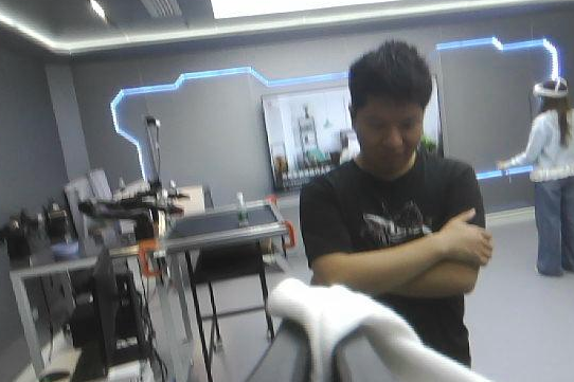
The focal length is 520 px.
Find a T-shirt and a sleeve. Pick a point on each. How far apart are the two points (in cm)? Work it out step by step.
T-shirt: pixel (352, 211), depth ≈ 105.2 cm
Sleeve: pixel (326, 235), depth ≈ 101.0 cm
Difference in the image plane ≈ 7.0 cm
Depth difference = 105.2 - 101.0 = 4.2 cm
Total distance = sqrt(difference in the image plane^2 + depth difference^2) = sqrt(7.0^2 + 4.2^2) = 8.2 cm
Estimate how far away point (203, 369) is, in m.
3.260
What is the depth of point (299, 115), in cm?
565.0
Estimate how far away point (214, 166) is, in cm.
569.4
